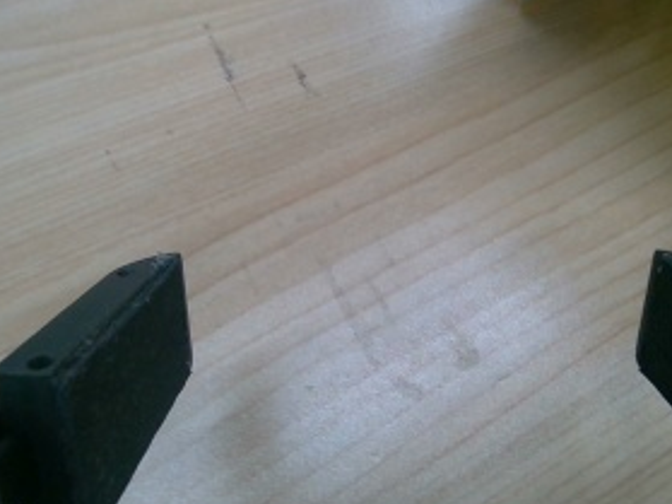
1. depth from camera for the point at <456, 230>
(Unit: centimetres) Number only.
13.9
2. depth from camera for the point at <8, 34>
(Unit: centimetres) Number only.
18.5
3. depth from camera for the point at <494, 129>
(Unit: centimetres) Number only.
15.4
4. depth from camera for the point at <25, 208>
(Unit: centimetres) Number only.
15.2
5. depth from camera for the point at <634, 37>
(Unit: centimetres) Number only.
16.7
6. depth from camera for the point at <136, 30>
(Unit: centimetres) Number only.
18.2
